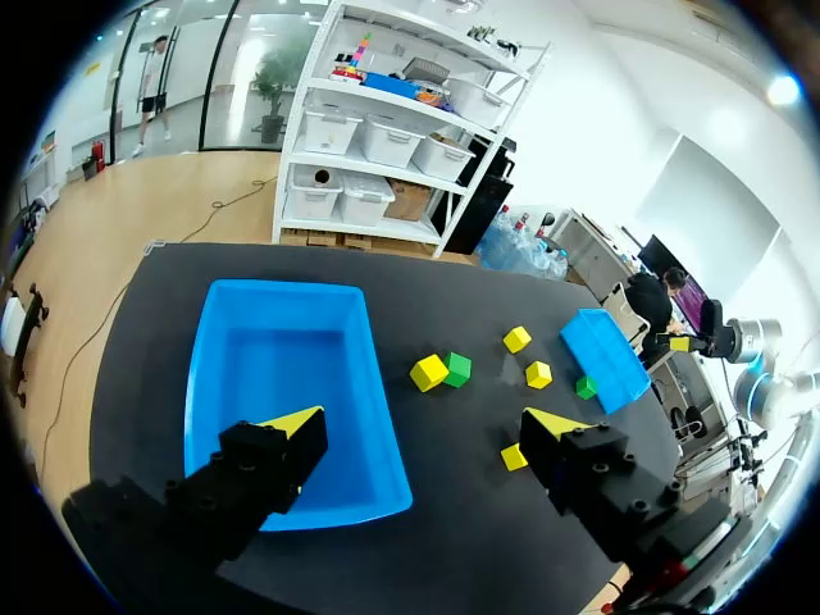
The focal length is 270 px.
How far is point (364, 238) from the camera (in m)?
1.651
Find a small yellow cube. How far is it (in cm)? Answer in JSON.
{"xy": [540, 377], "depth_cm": 38.3}
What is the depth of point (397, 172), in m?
1.297
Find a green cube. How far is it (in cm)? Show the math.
Position in the image: (459, 365)
Endpoints: (456, 387), (458, 355)
Span in the image = sqrt((458 - 456)**2 + (387 - 355)**2) = 32 px
Physical span ~ 4.2 cm
Distance from the camera = focal length * physical span / span in the image = 270 * 4.2 / 32 = 35.4 cm
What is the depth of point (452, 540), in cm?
20.5
